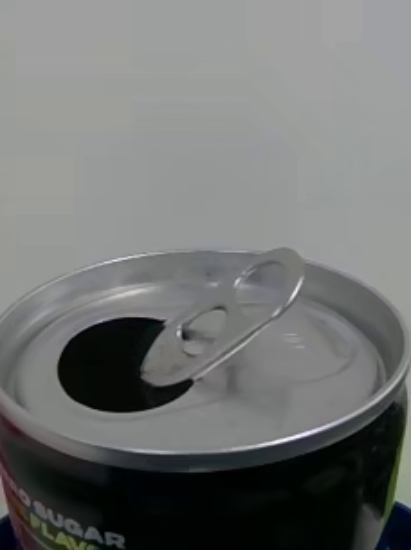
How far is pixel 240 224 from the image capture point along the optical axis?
0.464 metres

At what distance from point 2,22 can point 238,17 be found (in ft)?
0.467

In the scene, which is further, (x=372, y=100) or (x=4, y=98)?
(x=372, y=100)

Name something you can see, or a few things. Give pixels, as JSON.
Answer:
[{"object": "aluminum can", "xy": [197, 489]}]

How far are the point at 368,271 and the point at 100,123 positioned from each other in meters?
0.253

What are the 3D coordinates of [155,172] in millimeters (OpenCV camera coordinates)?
(-29, -61, 419)

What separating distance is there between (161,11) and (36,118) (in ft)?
0.304

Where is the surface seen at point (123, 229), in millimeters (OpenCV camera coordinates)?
(-48, -26, 418)

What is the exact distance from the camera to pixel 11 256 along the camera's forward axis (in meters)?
0.385

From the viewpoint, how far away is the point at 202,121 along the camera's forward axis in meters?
0.426

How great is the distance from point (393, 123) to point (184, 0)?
0.195 meters

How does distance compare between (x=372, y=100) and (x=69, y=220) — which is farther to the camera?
(x=372, y=100)

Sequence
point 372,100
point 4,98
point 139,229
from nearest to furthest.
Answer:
1. point 4,98
2. point 139,229
3. point 372,100

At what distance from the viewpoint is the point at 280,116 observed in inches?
17.98

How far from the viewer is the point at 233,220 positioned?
46.0cm

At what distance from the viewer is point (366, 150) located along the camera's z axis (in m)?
0.508

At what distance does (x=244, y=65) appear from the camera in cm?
43.1

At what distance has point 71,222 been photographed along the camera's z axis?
1.308 feet
